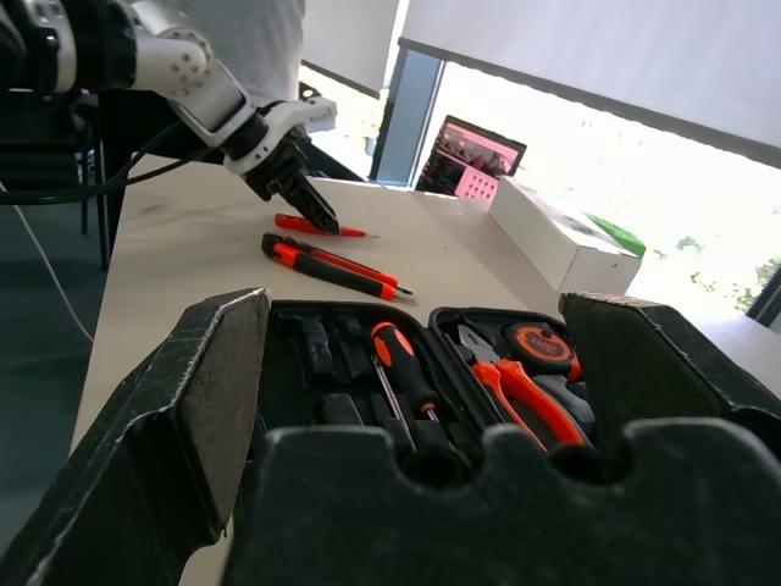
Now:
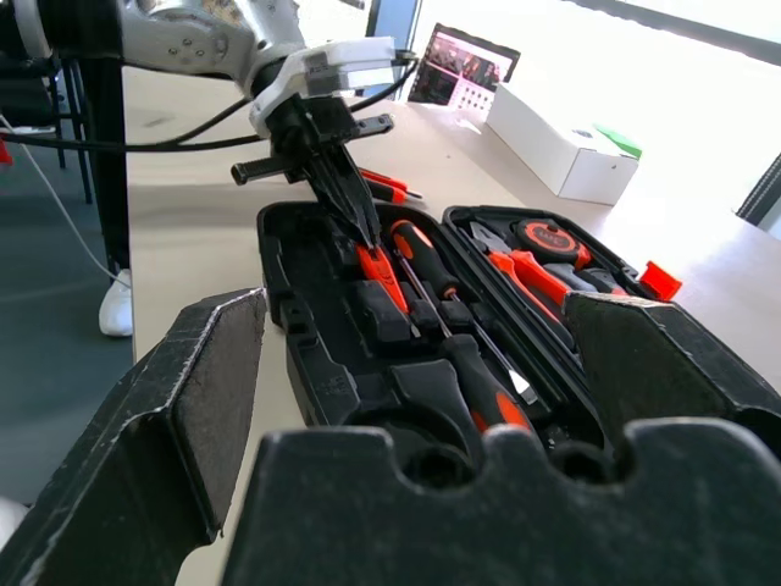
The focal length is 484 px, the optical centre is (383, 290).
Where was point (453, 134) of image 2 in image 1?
[453, 224]
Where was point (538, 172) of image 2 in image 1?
[538, 267]
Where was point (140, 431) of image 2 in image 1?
on the gripper
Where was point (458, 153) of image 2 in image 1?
[457, 244]
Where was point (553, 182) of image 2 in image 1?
[553, 278]
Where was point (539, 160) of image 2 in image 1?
[539, 255]
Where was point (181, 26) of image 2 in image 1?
moved
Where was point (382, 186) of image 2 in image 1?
[371, 281]
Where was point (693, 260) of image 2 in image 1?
hidden
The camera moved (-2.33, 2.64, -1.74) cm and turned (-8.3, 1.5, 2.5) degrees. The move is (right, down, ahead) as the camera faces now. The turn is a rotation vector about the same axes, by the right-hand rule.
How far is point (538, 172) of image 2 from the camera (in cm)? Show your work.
Same point in image 1: (538, 267)
Lens distortion: small
With the camera's turn undone = (538, 267) rotated by (8.3, -1.5, -2.5) degrees = (524, 190)
Parallax in y = 190 - 172 = 18 px
Pixels from centre = 190 - 290 = -100 px
Depth = (focal length × move down - pixels from centre × move ahead) / parallax = (484 × 2.64 - (-100) × (-1.74)) / 18 = (1277.76 - 174) / 18 = 1103.76 / 18 = 61.3 cm
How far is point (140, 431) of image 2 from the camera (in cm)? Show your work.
Same point in image 1: it moves with the camera, so can't triangulate
Estimated depth ≈ 5.7 cm
